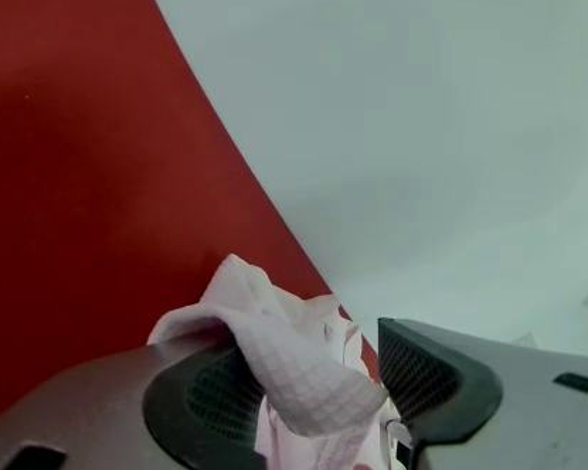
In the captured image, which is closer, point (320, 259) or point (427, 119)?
point (427, 119)

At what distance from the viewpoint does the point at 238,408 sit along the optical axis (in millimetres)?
72

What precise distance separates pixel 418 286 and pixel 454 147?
0.985 feet

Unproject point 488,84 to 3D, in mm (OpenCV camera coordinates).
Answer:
(206, -163, 143)

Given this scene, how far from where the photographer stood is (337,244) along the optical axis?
32.4cm

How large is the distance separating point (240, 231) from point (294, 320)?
0.347 feet

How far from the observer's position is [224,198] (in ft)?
0.62

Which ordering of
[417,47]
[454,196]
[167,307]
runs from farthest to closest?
[454,196]
[417,47]
[167,307]

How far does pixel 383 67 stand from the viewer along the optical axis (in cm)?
15.8

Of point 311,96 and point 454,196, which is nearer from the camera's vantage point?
point 311,96

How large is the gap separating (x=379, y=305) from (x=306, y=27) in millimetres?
497

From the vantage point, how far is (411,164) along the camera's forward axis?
0.23 m

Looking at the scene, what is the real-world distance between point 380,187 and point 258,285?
0.621ft

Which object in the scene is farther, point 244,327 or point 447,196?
point 447,196

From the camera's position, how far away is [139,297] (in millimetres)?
101

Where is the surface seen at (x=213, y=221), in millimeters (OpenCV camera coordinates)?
(-65, -10, 170)

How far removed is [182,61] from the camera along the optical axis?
161 millimetres

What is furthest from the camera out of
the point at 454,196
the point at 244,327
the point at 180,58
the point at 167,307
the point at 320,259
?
the point at 320,259

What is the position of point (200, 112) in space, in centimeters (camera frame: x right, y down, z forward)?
(-9.2, -11.4, 18.1)

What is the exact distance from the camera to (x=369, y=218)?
285 mm

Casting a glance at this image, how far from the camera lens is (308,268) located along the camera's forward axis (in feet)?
1.09

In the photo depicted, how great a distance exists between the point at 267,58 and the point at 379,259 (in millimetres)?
324

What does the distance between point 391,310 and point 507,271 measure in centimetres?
30.4
